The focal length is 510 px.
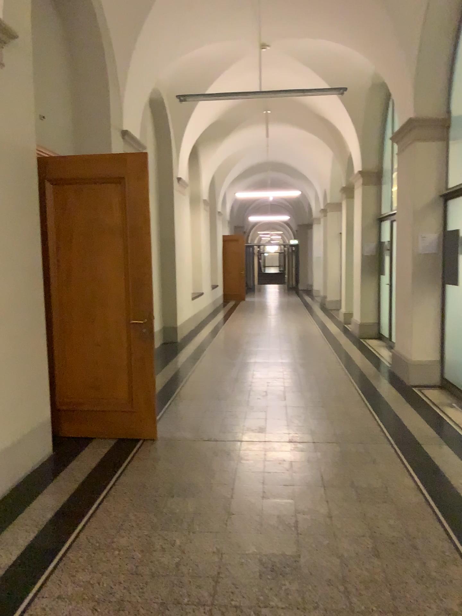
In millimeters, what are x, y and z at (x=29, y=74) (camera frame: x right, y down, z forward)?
(-1413, -1611, 3568)

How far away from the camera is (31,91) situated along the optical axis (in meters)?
3.65

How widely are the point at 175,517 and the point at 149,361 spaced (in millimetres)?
1535

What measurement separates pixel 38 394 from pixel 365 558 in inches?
98.7

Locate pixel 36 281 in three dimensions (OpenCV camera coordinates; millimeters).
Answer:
(-1437, -181, 3764)

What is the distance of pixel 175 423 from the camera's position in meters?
4.70

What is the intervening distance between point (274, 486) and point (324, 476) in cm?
38

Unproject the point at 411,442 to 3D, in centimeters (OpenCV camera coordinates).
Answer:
(144, 110, 412)

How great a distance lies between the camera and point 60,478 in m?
3.55

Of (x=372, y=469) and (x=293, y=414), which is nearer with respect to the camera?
(x=372, y=469)

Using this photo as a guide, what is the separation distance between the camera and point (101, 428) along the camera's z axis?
4.36 metres

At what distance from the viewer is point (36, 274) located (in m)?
3.76

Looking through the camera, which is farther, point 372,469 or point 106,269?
point 106,269

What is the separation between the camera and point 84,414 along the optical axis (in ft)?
14.4

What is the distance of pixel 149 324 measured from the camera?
428cm

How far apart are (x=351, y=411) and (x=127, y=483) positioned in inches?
91.2

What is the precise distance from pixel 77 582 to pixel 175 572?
18.2 inches

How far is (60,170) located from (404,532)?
3.62 metres

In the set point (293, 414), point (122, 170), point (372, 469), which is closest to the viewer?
point (372, 469)

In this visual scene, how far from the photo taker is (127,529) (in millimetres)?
2877

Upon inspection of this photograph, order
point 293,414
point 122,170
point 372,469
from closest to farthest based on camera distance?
point 372,469 → point 122,170 → point 293,414

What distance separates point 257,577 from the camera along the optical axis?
244 centimetres
